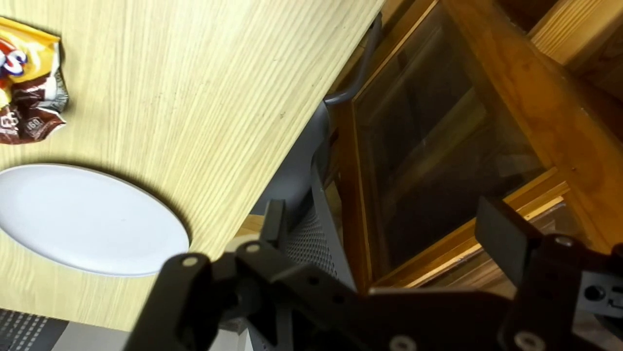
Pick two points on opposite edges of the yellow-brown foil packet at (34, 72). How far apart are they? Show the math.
Physical size ≈ 10.9 cm
Opposite edges: (34, 29), (34, 141)
Size in the image = 141 − 29 = 112 px
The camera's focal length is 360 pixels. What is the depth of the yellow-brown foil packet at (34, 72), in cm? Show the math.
Distance from the camera = focal length × physical size / size in the image = 360 × 10.9 / 112 = 35.0 cm
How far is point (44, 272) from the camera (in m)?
0.624
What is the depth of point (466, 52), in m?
0.685
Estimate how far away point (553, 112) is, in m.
0.419
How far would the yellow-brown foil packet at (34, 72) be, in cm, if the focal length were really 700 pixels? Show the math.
Distance from the camera = focal length × physical size / size in the image = 700 × 10.9 / 112 = 68.1 cm
